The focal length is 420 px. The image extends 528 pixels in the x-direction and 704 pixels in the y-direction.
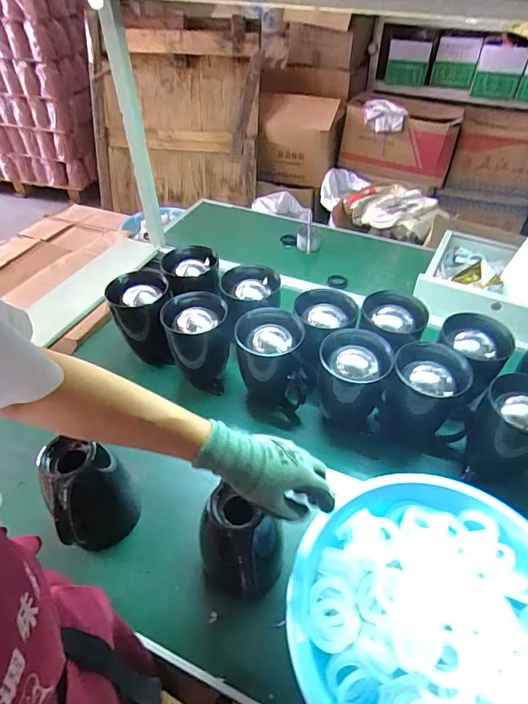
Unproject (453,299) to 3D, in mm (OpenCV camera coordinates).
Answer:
(479, -131, 1066)

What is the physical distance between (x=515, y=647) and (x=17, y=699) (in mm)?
549

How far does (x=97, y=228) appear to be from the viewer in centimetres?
240.2

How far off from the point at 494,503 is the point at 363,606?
24.1cm

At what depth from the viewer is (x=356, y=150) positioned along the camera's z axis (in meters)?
2.661

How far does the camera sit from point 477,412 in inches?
31.21

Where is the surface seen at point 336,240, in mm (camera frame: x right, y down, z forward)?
(234, -354, 1369)

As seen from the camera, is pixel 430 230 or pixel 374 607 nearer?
pixel 374 607

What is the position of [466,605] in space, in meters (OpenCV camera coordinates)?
(0.269, 0.337, 0.545)

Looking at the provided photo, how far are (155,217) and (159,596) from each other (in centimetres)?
109.0

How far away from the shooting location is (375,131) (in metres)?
2.530

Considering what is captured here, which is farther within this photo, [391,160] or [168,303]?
[391,160]

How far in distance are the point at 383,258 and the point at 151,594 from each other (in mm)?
1095

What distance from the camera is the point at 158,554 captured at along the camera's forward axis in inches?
26.91

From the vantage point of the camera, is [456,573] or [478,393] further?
[478,393]

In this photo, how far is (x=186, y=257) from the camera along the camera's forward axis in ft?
3.317

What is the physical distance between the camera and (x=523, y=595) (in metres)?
0.540

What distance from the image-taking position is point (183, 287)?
0.930 metres

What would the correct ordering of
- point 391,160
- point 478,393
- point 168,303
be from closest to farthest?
point 478,393 → point 168,303 → point 391,160

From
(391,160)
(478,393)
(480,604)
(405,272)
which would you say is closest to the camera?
(480,604)

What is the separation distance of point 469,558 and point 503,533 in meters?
0.064

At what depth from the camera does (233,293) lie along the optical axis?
3.095 ft

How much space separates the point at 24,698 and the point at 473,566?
1.779ft
